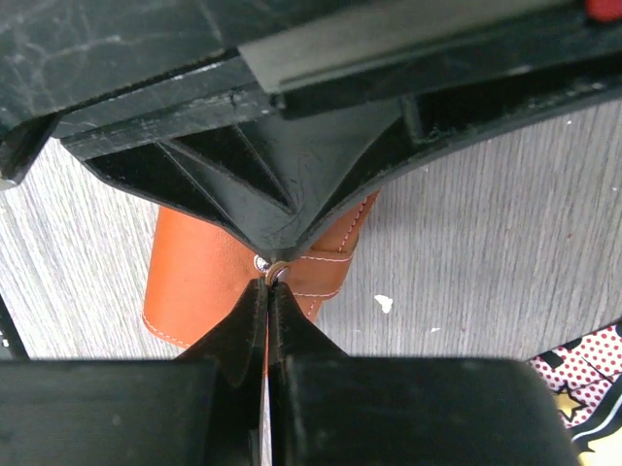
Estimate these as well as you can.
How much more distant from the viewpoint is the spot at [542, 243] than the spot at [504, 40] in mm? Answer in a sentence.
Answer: Depth-wise, the spot at [542, 243] exceeds the spot at [504, 40] by 138 mm.
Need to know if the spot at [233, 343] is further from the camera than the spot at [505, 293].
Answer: No
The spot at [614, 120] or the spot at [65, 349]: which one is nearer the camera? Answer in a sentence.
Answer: Weighing the spot at [614, 120] against the spot at [65, 349] for camera distance, the nearer is the spot at [614, 120].
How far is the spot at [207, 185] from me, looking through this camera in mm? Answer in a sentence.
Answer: In camera coordinates, the spot at [207, 185] has a depth of 106 mm.
